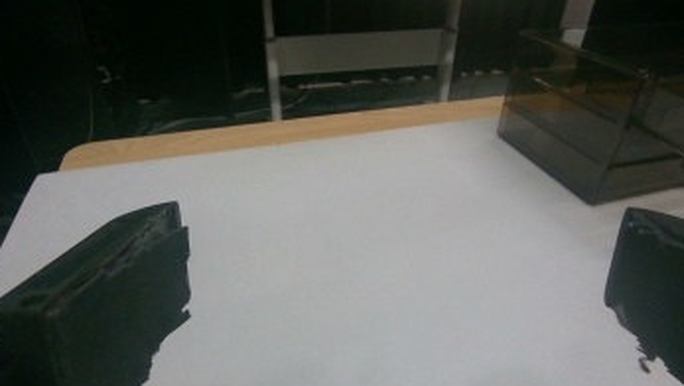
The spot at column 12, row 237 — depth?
29.6 centimeters

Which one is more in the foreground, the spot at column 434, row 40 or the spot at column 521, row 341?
The spot at column 521, row 341

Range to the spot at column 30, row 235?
29.7 centimeters

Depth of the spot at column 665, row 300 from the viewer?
7.1 centimeters

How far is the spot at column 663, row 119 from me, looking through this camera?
29.0 centimeters

